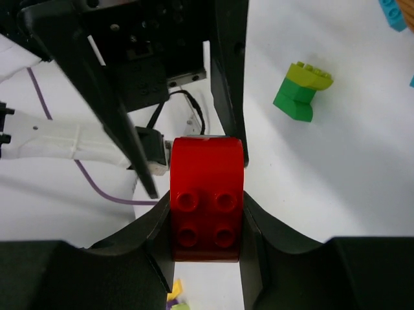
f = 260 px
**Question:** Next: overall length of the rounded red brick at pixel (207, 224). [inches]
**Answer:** around 2.2 inches

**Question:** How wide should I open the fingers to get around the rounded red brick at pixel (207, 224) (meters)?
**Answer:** around 0.031 meters

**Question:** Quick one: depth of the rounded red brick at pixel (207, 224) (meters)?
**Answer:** around 0.108 meters

